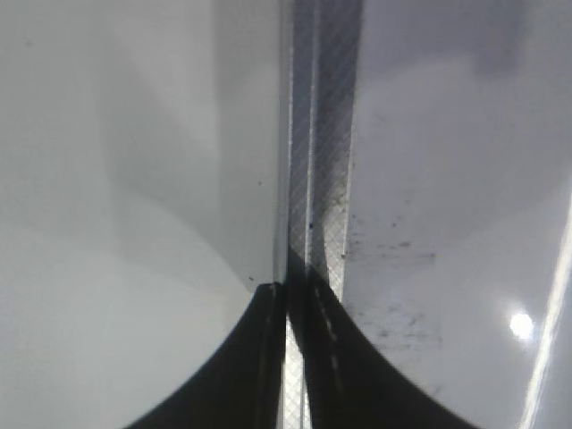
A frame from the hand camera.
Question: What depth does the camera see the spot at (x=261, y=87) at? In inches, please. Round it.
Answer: 4 in

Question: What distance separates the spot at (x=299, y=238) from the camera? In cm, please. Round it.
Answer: 12 cm

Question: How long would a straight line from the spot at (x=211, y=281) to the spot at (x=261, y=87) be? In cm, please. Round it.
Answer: 6 cm

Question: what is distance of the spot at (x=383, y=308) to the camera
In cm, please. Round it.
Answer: 13 cm

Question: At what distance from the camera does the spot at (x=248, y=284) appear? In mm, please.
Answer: 132 mm

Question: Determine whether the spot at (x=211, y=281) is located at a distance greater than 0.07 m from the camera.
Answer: Yep

